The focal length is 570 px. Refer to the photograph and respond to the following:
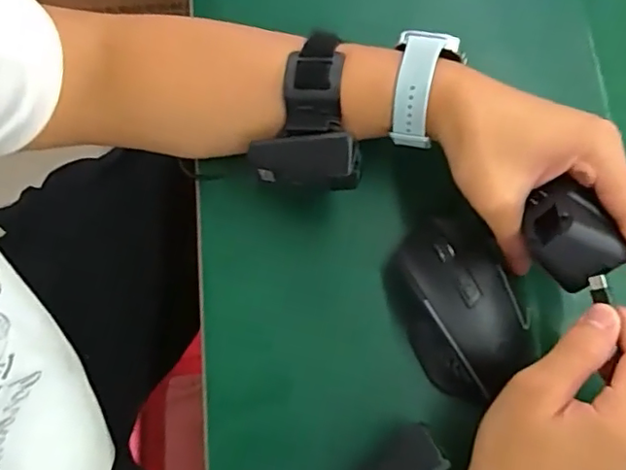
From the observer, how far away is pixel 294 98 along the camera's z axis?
13.86 inches

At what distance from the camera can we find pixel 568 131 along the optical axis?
0.305 m

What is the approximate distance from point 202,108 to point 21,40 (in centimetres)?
10.7

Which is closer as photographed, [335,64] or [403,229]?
[335,64]

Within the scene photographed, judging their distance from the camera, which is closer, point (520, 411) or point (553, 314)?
point (520, 411)

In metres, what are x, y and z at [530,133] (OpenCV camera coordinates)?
(0.118, -0.055, 0.308)

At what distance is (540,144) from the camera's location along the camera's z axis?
0.306 metres

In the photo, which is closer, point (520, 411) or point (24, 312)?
point (520, 411)

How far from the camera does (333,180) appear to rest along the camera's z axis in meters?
0.342

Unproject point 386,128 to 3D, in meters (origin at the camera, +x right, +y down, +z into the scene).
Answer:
(0.046, -0.067, 0.356)

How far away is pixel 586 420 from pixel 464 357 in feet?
0.269

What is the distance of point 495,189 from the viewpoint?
31.5 centimetres

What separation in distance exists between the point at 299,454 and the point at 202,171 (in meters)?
0.204

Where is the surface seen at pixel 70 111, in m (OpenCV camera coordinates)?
(-0.154, -0.079, 0.359)

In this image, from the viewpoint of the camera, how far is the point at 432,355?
0.358m

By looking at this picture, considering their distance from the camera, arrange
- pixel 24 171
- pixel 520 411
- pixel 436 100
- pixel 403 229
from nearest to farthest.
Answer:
1. pixel 520 411
2. pixel 436 100
3. pixel 403 229
4. pixel 24 171

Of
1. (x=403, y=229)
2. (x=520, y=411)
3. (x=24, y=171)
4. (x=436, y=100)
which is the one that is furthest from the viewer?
(x=24, y=171)

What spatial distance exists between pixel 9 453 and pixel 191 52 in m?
0.274

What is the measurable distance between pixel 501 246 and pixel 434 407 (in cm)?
10.8

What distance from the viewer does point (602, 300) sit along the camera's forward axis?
300mm

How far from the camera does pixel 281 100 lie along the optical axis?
1.184 feet

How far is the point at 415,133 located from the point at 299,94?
0.246 ft

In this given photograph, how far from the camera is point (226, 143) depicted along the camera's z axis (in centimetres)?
38.2
